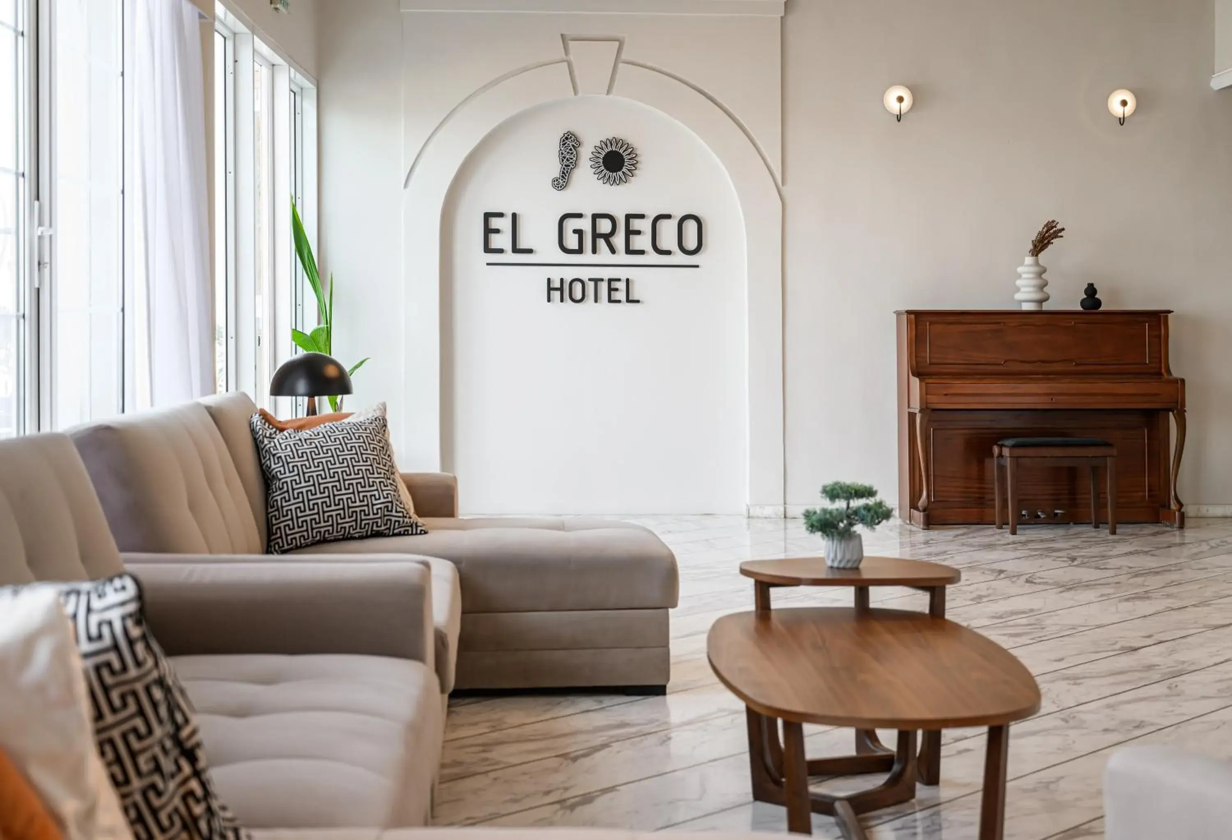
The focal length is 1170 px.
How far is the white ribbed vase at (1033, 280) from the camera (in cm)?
657.8
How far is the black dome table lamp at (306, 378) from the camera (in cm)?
423.4
